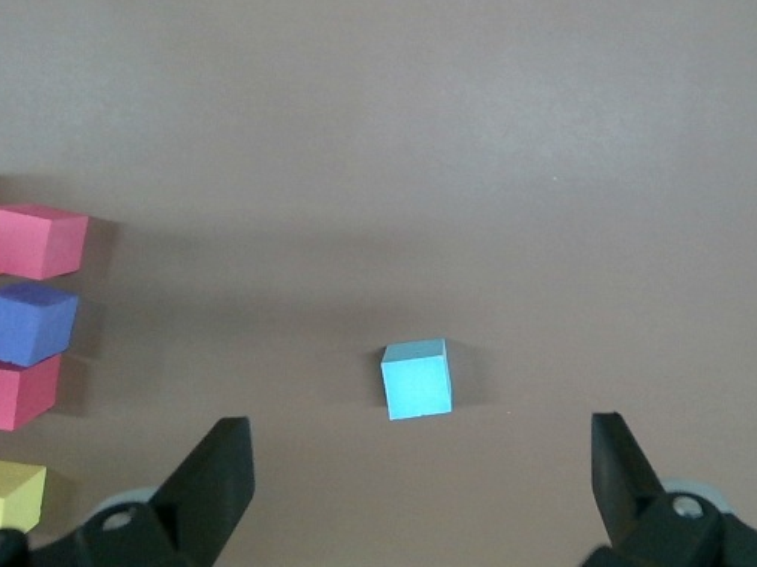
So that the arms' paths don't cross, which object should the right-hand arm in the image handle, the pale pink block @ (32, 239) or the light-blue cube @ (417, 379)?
The light-blue cube.
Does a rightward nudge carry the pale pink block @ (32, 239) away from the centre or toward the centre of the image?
Toward the centre.
